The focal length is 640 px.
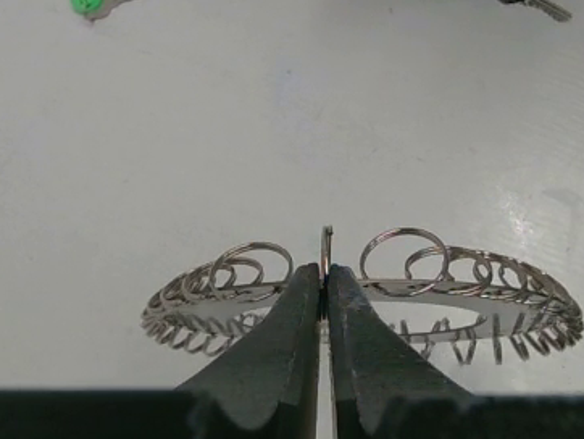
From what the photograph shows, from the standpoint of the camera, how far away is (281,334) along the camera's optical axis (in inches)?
3.99

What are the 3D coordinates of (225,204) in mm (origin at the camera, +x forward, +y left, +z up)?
(382, 40, 9)

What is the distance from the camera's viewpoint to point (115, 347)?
1.204 feet

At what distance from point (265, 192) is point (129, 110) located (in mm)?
113

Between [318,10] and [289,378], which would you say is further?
[318,10]

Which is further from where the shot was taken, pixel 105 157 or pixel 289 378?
pixel 105 157

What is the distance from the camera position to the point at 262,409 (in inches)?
2.76

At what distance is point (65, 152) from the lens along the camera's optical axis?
41.8 cm

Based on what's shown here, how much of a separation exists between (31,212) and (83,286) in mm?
65

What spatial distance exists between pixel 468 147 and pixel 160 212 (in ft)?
0.615

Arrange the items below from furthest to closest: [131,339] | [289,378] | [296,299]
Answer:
[131,339] > [296,299] > [289,378]

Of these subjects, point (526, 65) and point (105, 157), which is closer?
point (526, 65)

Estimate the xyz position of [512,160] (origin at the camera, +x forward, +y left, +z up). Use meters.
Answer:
(0.352, -0.125, 0.033)

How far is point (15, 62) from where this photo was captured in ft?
1.481

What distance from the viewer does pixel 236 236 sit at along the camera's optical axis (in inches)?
14.70

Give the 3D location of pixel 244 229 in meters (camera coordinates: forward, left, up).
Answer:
(0.374, 0.027, -0.006)

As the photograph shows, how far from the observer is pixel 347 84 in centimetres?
39.0

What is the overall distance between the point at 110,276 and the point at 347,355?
12.29 inches

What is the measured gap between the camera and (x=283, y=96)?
397mm

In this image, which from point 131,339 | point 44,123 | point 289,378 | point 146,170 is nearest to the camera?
point 289,378

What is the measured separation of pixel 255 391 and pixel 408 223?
285 mm

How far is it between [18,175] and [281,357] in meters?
0.375

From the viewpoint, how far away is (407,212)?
1.168ft
